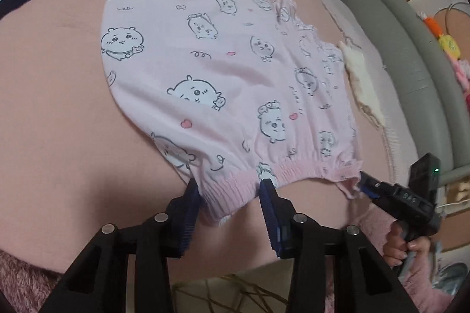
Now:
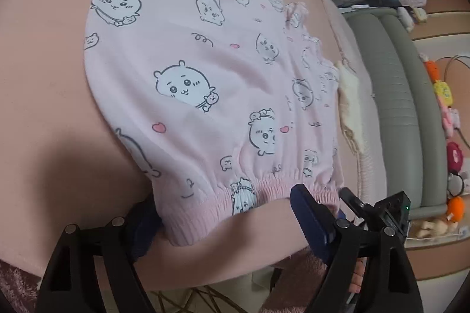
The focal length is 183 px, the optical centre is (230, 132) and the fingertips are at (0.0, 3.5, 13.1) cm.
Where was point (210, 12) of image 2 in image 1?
[203, 29]
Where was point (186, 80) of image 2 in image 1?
[195, 91]
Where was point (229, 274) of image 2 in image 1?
[260, 260]
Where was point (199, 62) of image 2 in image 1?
[203, 74]
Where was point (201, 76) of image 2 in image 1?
[207, 85]
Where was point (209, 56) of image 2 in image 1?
[210, 68]
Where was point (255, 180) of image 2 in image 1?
[272, 164]
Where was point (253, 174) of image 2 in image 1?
[269, 159]
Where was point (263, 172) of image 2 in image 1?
[278, 157]
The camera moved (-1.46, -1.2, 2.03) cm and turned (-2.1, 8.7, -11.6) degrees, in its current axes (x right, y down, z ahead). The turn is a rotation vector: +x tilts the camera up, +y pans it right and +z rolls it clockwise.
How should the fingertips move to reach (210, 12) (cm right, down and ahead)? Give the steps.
In image 1: (203, 29)
Lens distortion: too large to triangulate
Depth by eye ~ 15.6 cm
Right of the camera ~ -2.0 cm
Down from the camera ~ -12.2 cm
Offset = (right, down, depth) - fingertips = (-2.0, -12.2, 15.6) - (0.0, 3.5, 13.1) = (-2.0, -15.7, 2.5) cm
Between the fingers? no
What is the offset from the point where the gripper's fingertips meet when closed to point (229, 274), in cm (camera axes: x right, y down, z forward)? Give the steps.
In image 1: (260, 260)
Lens distortion: too large to triangulate
Depth by eye ~ 13.9 cm
Right of the camera ~ -0.1 cm
Down from the camera ~ 14.0 cm
Offset = (right, down, depth) - fingertips = (-0.1, 14.0, 13.9) - (0.0, 3.5, 13.1) = (-0.1, 10.5, 0.8) cm
Between the fingers? no
